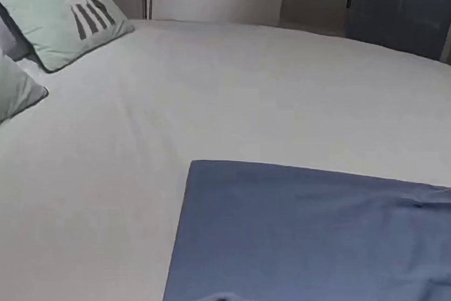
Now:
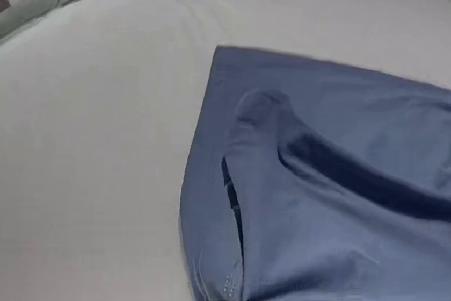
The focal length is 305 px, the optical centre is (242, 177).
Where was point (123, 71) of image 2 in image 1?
[57, 264]
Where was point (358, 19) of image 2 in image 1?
[342, 135]
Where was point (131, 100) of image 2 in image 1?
out of view
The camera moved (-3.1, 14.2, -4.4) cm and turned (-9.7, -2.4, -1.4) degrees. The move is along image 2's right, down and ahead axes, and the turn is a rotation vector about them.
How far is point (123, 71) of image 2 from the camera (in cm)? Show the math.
Match in image 1: (57, 264)
Lens distortion: too large to triangulate
Depth by eye: about 29.1 cm
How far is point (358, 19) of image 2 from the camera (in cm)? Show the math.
Match in image 1: (342, 135)
Lens distortion: too large to triangulate
Depth by eye: about 46.5 cm
